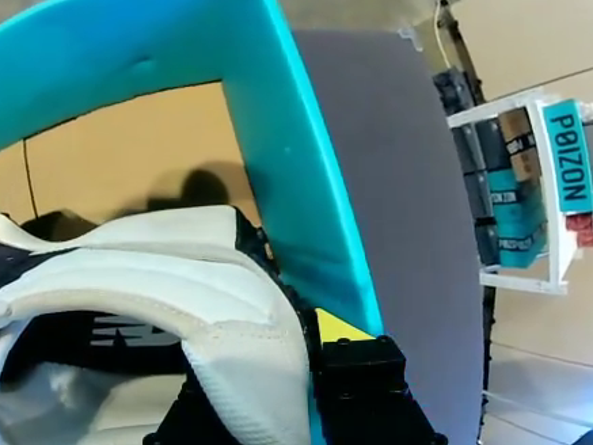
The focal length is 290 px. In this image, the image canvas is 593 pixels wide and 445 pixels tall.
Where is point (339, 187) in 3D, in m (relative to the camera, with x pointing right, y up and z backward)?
(0.021, 0.017, -0.138)

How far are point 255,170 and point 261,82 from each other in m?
0.082

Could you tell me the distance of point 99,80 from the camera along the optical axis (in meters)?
0.165

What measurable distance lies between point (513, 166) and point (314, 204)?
3.815 ft

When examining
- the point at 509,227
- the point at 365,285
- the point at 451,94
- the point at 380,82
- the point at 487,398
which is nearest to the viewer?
the point at 365,285

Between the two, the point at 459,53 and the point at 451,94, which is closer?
the point at 451,94

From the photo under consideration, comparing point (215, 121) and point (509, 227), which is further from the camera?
point (509, 227)

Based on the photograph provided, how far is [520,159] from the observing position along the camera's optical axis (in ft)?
2.819

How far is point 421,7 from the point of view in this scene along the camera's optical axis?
60.12 inches

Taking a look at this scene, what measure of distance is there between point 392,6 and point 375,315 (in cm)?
201.9

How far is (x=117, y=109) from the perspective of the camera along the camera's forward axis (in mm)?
207

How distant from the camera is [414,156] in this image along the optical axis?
0.345 m

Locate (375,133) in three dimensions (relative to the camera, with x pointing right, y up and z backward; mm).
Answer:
(94, 105, -320)

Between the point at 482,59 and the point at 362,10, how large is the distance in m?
0.937

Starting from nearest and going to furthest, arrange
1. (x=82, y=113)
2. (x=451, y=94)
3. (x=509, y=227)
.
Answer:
1. (x=82, y=113)
2. (x=509, y=227)
3. (x=451, y=94)

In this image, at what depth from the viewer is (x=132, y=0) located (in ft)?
0.355

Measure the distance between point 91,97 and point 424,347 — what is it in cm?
48.9

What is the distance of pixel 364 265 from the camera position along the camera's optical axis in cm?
14.4

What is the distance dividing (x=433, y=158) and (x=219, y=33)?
0.316m

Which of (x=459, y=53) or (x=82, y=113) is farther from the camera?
(x=459, y=53)

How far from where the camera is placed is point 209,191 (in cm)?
24.4

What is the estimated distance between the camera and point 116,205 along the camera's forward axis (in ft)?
0.693

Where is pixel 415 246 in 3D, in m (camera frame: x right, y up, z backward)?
(0.153, -0.032, -0.343)
